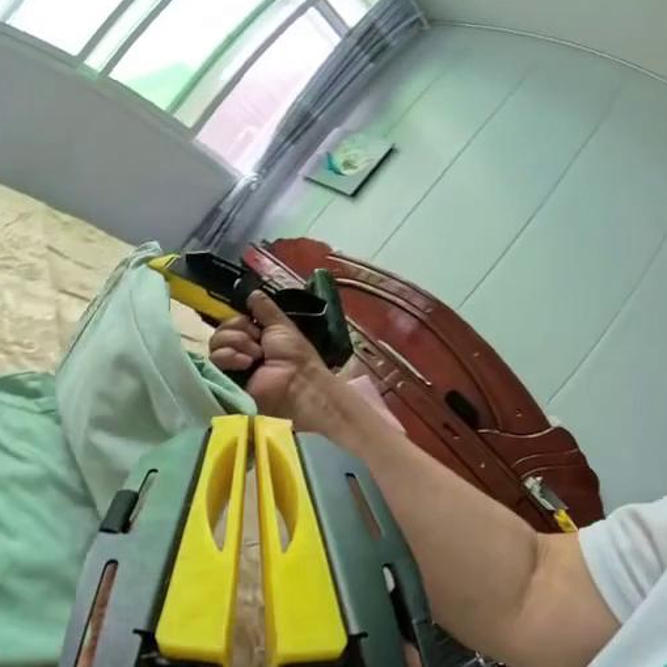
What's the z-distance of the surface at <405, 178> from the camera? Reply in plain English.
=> 2.27 m, roughly.
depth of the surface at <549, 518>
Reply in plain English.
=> Around 1.18 m.
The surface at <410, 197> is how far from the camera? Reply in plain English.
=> I'd say 2.21 m.
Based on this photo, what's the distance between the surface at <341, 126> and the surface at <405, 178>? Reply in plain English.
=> That's roughly 0.87 m.
